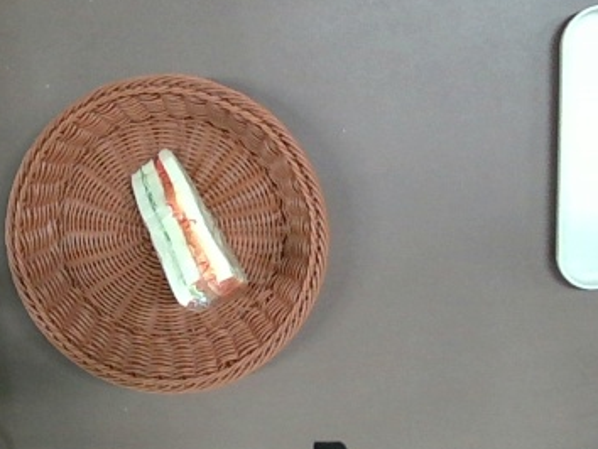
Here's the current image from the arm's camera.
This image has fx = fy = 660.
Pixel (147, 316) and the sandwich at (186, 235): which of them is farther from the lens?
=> Pixel (147, 316)
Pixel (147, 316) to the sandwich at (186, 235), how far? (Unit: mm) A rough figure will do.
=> 135 mm
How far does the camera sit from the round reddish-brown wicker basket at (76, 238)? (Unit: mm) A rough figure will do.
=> 611 mm
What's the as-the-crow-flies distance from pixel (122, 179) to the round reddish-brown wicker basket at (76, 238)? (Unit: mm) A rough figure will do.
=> 73 mm
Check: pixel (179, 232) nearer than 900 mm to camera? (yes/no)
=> Yes
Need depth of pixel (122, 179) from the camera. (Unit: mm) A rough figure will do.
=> 605 mm
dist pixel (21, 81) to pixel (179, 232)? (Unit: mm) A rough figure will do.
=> 226 mm
